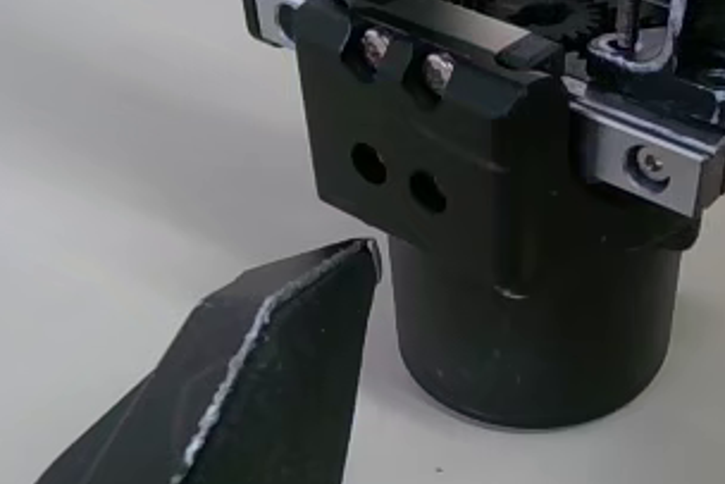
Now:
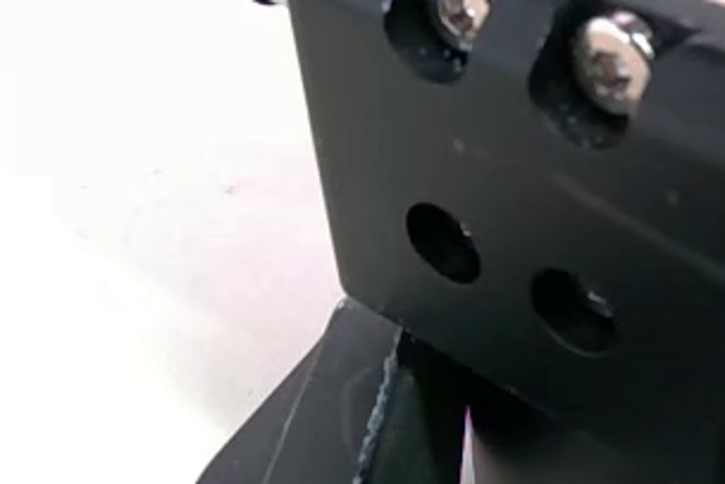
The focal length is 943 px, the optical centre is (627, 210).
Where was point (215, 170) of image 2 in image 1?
[224, 158]
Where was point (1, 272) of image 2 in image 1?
[78, 221]
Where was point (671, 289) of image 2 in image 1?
[454, 162]
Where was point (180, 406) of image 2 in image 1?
hidden
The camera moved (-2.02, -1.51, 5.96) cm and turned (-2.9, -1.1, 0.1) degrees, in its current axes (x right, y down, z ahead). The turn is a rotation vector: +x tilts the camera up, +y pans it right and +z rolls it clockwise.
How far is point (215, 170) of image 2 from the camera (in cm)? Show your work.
In image 1: (224, 158)
Lens distortion: small
Corrected for the turn = (224, 158) rotated by (2.9, 1.1, -0.1) degrees = (244, 111)
Shift in y = 111 - 170 = -59 px
Pixels from centre = 111 - 210 = -99 px
Depth = (focal length · move down - pixels from centre · move ahead) / shift = (943 · (-1.51) - (-99) · 5.96) / (-59) = (-1423.93 - (-590.04)) / (-59) = -833.89 / (-59) = 14.1 cm
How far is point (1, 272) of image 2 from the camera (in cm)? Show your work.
In image 1: (78, 221)
Lens distortion: too large to triangulate
Depth ≈ 12.2 cm
